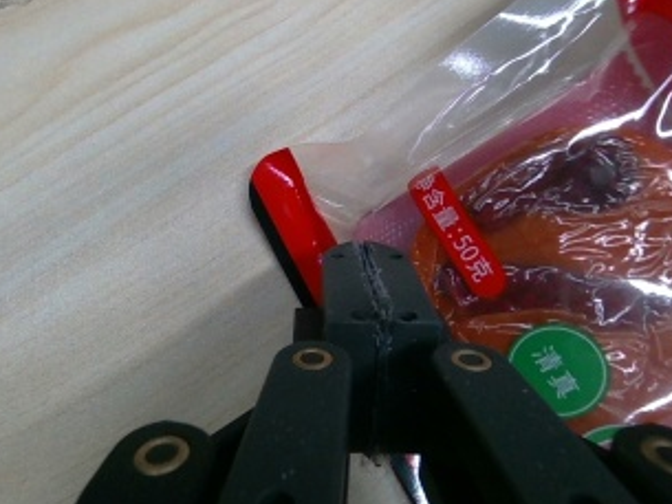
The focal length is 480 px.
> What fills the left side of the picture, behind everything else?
It is a pale surface with a wood-grain pattern.
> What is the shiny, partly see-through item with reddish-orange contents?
It is a plastic packet of food.
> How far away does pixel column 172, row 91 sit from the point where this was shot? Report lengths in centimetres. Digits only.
12.4
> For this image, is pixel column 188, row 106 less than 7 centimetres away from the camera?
No
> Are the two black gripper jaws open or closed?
The gripper jaws are closed together.
